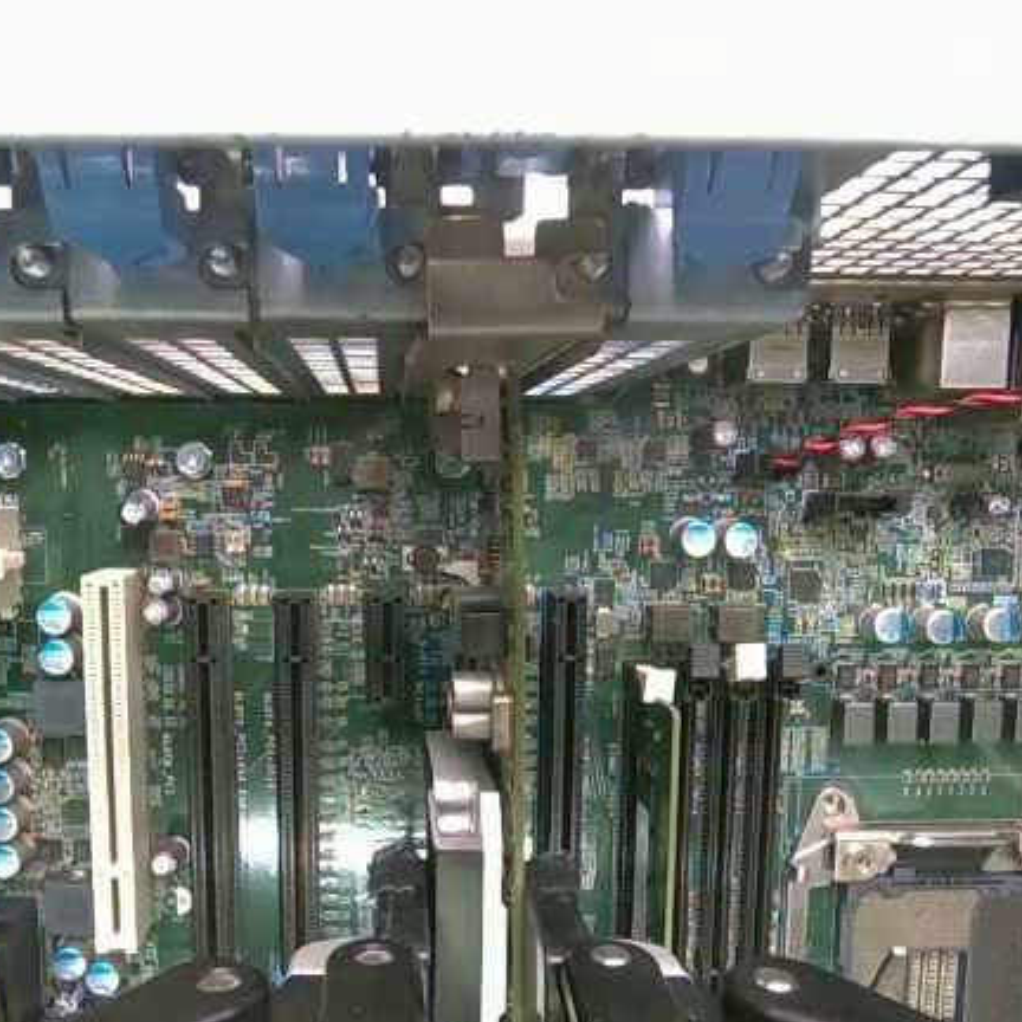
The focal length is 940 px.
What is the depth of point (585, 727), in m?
0.22
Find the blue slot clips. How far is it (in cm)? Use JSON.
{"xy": [308, 223], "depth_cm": 9.1}
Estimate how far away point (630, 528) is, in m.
0.21
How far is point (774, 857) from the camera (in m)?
0.22
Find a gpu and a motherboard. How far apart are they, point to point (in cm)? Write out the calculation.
Gpu: at (469, 876), depth ≈ 13.3 cm
Motherboard: at (805, 590), depth ≈ 21.8 cm
Offset across the image ≈ 9.2 cm
Depth offset = 21.8 - 13.3 = 8.5 cm
Total distance = √(offset across the image² + depth offset²) = √(9.2² + 8.5²) = 12.5 cm
